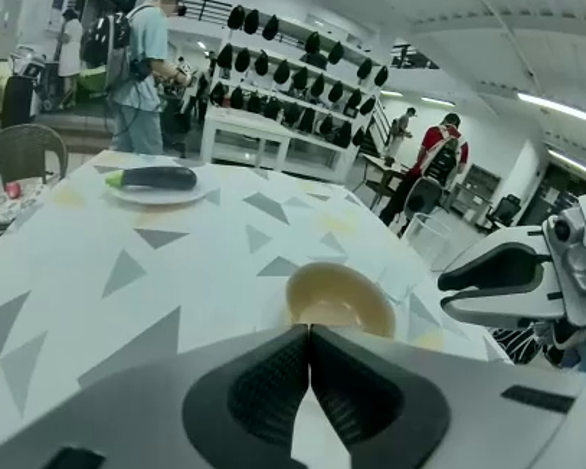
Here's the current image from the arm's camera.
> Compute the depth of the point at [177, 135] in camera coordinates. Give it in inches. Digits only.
94.1
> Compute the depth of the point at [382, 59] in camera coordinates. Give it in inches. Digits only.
98.4
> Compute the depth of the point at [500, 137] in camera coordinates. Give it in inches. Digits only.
126.1
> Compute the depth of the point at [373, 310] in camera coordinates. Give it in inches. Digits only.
9.3
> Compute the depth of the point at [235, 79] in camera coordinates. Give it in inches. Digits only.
76.2
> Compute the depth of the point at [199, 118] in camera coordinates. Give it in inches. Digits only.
95.8
